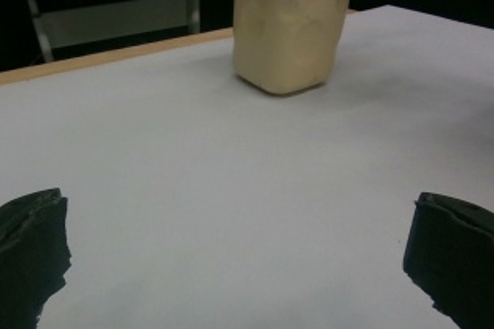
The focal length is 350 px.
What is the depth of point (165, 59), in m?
0.41
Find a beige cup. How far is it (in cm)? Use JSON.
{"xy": [286, 29], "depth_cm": 28.8}
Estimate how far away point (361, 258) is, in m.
0.19
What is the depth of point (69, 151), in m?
0.27
